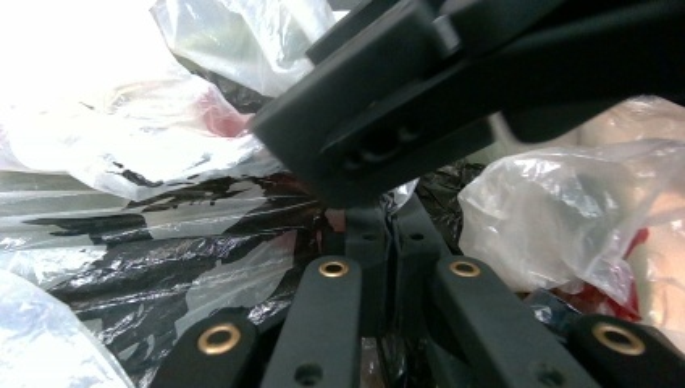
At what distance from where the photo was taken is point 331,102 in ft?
0.170

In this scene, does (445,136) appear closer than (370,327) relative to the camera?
Yes

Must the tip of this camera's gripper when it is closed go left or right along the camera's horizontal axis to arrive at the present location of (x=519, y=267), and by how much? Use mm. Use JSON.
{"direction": "right", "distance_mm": 61}

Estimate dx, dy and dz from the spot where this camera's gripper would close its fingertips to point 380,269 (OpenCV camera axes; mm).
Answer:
(-1, 9, -34)

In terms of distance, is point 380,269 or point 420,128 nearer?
point 420,128

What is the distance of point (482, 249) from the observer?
147 millimetres

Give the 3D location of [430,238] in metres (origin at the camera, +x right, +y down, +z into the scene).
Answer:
(0.021, 0.011, 0.084)

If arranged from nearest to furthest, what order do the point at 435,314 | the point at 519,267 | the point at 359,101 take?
the point at 359,101, the point at 435,314, the point at 519,267

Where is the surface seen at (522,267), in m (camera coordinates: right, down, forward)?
(0.071, 0.029, 0.139)

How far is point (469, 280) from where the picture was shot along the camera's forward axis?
69 millimetres

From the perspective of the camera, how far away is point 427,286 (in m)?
0.079

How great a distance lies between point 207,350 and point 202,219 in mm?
84

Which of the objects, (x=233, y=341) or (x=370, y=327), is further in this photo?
(x=370, y=327)

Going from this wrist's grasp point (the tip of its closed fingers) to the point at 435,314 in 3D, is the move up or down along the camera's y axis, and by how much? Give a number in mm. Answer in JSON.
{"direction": "down", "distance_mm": 18}

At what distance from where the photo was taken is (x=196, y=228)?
0.431 ft

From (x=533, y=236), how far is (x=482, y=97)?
0.108 meters

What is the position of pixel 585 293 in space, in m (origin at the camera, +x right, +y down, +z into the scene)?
(0.090, 0.037, 0.129)

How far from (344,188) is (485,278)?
0.113 ft

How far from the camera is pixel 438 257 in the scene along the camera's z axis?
8.0cm

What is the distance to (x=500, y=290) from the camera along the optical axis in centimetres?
6.6

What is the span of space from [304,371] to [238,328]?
0.016 meters

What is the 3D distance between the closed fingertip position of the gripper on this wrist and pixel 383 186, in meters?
0.054

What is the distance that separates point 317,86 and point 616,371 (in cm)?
5.9

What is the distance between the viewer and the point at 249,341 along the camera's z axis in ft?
0.186

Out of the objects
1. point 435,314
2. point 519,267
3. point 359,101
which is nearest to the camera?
point 359,101

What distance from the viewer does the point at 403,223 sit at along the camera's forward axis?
0.090 meters

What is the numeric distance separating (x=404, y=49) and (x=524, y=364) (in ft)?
0.160
